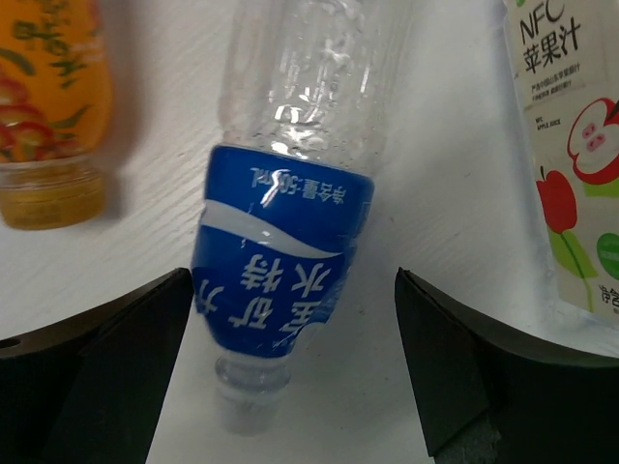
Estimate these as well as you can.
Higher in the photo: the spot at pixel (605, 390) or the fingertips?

the fingertips

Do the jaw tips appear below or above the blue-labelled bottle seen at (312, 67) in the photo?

below

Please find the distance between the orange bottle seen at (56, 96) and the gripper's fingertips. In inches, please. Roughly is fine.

4 in

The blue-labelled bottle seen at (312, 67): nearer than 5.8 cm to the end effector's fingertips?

no

